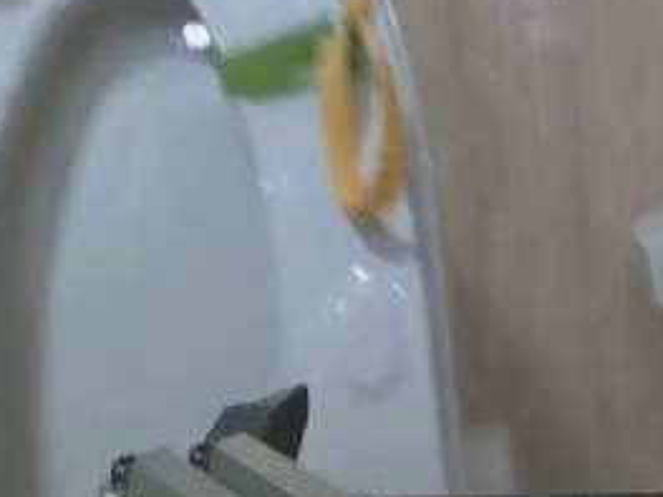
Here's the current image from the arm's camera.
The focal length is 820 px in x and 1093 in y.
Could you tell me how far apart the spot at (586, 298) and the spot at (263, 263) really are? Give it in mm. Roughly is fine. Say it as you would aloud.
Three hundred sixty-two millimetres.
Say the depth of the spot at (586, 298). Give it in mm. Roughly is fine. Say it as you would aloud.
Seven hundred thirty-nine millimetres.
Between the spot at (119, 283) and the spot at (344, 384), what's closest to the camera?
The spot at (344, 384).
The spot at (565, 291) is how far from the camera? Give it in mm. Roughly is fine. Say it as you would aloud.
Seven hundred forty-two millimetres.
How do the spot at (263, 263) and the spot at (397, 336) compare, which is closer to the camera?
The spot at (397, 336).
how far away is the spot at (583, 344) from the camera in this shot
Give it in mm. Roughly is fine. Say it as you would aloud.
Seven hundred forty-four millimetres.
how far is the spot at (344, 384) from the spot at (565, 291) in real life
Give it in mm. Roughly is fine. Say it as you would aloud.
Three hundred eighty-one millimetres.
What is the direct line distance between the spot at (119, 283) and the spot at (397, 336)? Give it in mm. Roughly is fine. Say it as you would aloud.
One hundred ninety-six millimetres.
